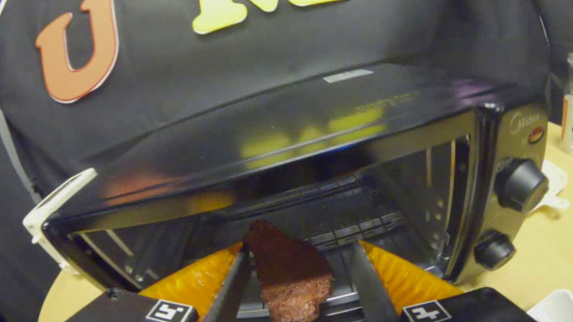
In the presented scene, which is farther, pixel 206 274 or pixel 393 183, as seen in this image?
pixel 393 183

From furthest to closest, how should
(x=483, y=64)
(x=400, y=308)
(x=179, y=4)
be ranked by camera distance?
1. (x=483, y=64)
2. (x=179, y=4)
3. (x=400, y=308)

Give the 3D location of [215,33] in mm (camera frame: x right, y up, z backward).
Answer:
(-150, 292, -432)

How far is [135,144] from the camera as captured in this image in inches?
18.98

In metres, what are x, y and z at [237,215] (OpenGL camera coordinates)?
(-0.063, -0.079, -0.310)

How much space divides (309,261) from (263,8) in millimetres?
512

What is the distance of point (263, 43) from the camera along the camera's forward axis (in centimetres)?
44.3

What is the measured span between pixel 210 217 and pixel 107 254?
17.8 centimetres

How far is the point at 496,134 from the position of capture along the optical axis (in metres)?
0.084

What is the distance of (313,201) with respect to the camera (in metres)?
0.298

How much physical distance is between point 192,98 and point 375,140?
460mm

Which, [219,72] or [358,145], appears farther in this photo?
[219,72]

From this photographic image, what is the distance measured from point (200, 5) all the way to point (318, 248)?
549 millimetres

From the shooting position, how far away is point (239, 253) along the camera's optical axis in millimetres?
145

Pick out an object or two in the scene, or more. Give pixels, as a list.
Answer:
- black toaster oven (344,176)

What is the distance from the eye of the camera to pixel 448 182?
5.24 inches

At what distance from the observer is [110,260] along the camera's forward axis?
0.140 metres

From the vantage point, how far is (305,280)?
159mm
